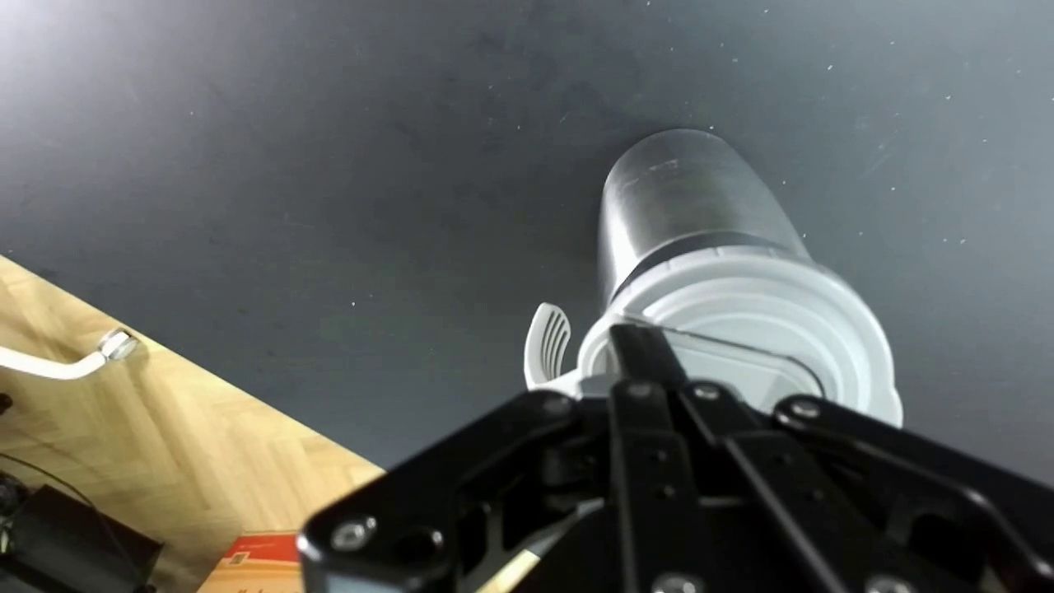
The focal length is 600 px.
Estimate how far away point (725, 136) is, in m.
0.38
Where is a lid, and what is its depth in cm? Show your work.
Position in the image: (774, 330)
Endpoints: (614, 300), (890, 353)
Apparent size = sqrt((890 - 614)^2 + (353 - 300)^2) = 281 px
Physical size: about 7.8 cm
Depth = focal length * physical size / apparent size = 600 * 7.8 / 281 = 16.7 cm
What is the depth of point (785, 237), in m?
0.21
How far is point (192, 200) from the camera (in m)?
0.45
